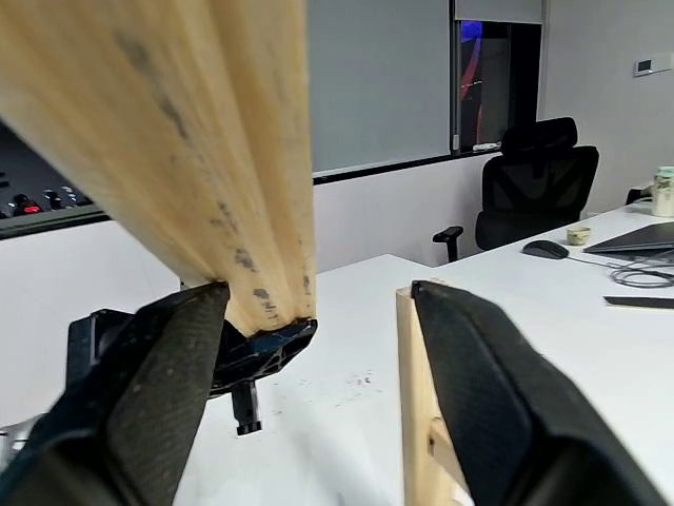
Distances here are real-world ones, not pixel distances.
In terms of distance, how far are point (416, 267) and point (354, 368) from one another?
0.44 meters

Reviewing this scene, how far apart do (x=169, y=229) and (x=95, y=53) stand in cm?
3.7

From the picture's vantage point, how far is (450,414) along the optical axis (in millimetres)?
73

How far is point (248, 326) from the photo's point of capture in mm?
133

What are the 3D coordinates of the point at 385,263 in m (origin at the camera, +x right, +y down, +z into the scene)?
(0.152, -0.023, 0.912)

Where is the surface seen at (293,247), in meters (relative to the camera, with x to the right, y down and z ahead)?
(-0.013, -0.008, 0.102)

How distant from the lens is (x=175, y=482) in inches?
2.59

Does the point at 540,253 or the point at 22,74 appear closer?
the point at 22,74

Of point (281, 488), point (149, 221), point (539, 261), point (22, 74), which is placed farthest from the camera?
point (539, 261)

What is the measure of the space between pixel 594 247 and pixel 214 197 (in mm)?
980

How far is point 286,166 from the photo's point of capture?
7.8 cm

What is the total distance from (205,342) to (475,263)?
852 millimetres

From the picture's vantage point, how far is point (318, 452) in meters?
0.37

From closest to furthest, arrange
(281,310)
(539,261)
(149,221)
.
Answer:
(149,221)
(281,310)
(539,261)

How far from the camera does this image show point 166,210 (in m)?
0.08

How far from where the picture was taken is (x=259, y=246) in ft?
0.31

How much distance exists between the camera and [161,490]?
6.1 cm

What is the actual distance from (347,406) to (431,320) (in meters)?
0.38

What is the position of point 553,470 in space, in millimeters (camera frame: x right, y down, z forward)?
(33, 30, 48)

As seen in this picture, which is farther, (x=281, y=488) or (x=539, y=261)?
(x=539, y=261)

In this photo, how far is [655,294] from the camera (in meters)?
0.57

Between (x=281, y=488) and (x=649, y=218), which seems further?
(x=649, y=218)
